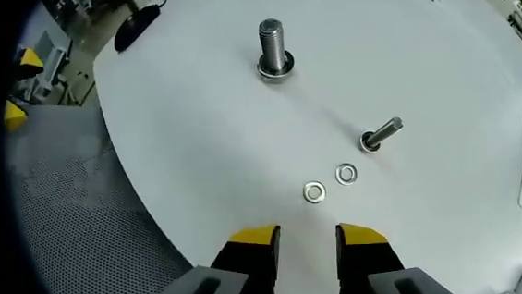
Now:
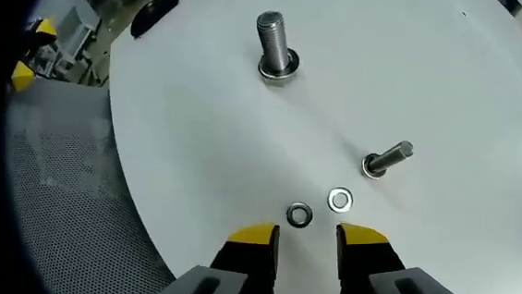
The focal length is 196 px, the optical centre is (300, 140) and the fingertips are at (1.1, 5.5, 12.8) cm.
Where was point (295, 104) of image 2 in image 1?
[293, 97]
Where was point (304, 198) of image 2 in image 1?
[315, 177]
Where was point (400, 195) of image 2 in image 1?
[395, 164]
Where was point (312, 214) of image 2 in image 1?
[324, 190]
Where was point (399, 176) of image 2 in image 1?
[391, 148]
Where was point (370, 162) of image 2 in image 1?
[366, 139]
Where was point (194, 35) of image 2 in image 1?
[183, 44]
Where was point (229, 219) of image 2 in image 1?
[239, 211]
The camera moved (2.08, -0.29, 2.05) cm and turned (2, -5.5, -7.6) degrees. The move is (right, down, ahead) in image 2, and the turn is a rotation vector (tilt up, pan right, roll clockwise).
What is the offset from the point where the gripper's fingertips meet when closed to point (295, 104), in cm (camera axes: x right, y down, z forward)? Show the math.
Same point in image 1: (293, 97)
Lens distortion: small
With the camera's turn undone = (293, 97) rotated by (-2, 5.5, 7.6) degrees = (317, 105)
Shift in x = 317 - 295 = 22 px
Pixels from centre = 317 - 300 = 17 px
Depth = (focal length * move right - pixels from centre * move ahead) / shift = (196 * 2.08 - 17 * 2.05) / 22 = (407.68 - 34.85) / 22 = 372.83 / 22 = 16.9 cm
Right of the camera = (x - centre x) * depth / focal length = (295 - 300) * 16.9 / 196 = -0.4 cm
Down from the camera = (y - centre y) * depth / focal length = (104 - 140) * 16.9 / 196 = -3.1 cm
From the fingertips = (right, down, depth) - fingertips = (-0.4, -3.1, 16.9) - (1.1, 5.5, 12.8) = (-1.5, -8.6, 4.1) cm
Between the fingers? no
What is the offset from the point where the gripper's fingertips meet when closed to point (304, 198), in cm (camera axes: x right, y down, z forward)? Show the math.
Same point in image 1: (315, 177)
Lens distortion: small
With the camera's turn undone = (315, 177) rotated by (-2, 5.5, 7.6) degrees = (329, 188)
Shift in x = 329 - 304 = 25 px
Pixels from centre = 329 - 300 = 29 px
Depth = (focal length * move right - pixels from centre * move ahead) / shift = (196 * 2.08 - 29 * 2.05) / 25 = (407.68 - 59.45) / 25 = 348.23 / 25 = 13.9 cm
Right of the camera: about 0.3 cm
Down from the camera: about 4.3 cm
From the fingertips = (right, down, depth) - fingertips = (0.3, 4.3, 13.9) - (1.1, 5.5, 12.8) = (-0.8, -1.2, 1.1) cm
Between the fingers? maybe
